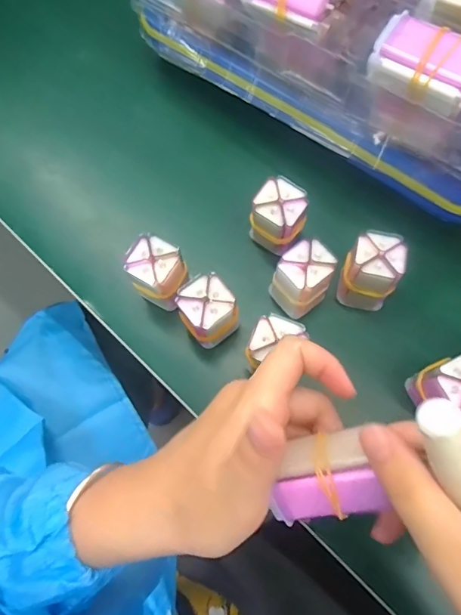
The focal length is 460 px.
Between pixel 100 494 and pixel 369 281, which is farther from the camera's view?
pixel 369 281

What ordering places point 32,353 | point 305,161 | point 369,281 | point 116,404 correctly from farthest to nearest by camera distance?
1. point 32,353
2. point 116,404
3. point 305,161
4. point 369,281

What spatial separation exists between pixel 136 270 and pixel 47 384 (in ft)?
0.909

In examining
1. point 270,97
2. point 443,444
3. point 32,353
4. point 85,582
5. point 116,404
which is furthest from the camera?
point 32,353

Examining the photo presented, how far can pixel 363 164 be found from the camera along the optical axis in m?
0.345

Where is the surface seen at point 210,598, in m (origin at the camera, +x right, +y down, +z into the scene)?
(-0.016, 0.231, 0.364)

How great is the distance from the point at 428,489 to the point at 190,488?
0.342ft

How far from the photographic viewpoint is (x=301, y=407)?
248 millimetres

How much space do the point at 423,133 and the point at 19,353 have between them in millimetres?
484

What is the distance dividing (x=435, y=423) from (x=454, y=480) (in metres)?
0.026

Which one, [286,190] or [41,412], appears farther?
[41,412]

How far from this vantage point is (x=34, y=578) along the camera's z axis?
0.226 metres

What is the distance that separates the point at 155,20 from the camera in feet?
1.224

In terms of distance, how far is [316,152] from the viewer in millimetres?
444

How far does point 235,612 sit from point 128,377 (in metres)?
0.252

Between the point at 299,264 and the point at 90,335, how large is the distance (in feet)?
1.139

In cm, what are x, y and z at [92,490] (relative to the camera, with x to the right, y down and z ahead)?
(-7.3, 9.8, 24.4)

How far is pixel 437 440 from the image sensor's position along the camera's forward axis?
168mm

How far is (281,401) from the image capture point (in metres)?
0.231

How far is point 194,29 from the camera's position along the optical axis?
0.364 m

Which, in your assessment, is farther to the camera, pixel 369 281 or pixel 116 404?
pixel 116 404

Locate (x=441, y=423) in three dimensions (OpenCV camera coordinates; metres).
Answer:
(0.078, 0.043, 0.170)

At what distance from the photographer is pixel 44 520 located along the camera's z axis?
0.234 m
